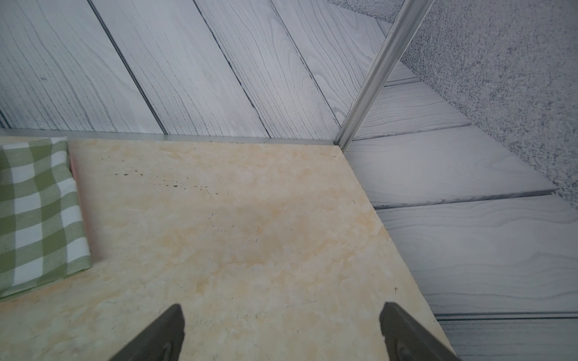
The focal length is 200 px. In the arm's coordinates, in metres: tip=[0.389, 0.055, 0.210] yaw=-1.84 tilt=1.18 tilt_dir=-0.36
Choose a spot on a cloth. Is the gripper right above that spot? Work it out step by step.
Cloth: at (45, 252)
Spot straight below the gripper: (248, 348)
Error right in the image ≈ -0.244 m
Error up in the image ≈ 0.074 m
Image right, in the arm's axes = (cos(yaw), sin(yaw)) = (cos(-1.84), sin(-1.84)) = (-0.266, -0.964)
Image up, in the arm's axes = (-sin(yaw), cos(yaw)) = (0.964, -0.266)
Move = error right × image right + error up × image up = -0.244 × (-0.266, -0.964) + 0.074 × (0.964, -0.266) = (0.136, 0.216) m
New position = tip + move = (0.389, 0.055) + (0.136, 0.216) = (0.525, 0.271) m
Distance to move = √(0.136² + 0.216²) = 0.255 m
Lined up (within 0.02 m)? 0.255 ≥ 0.02, so no
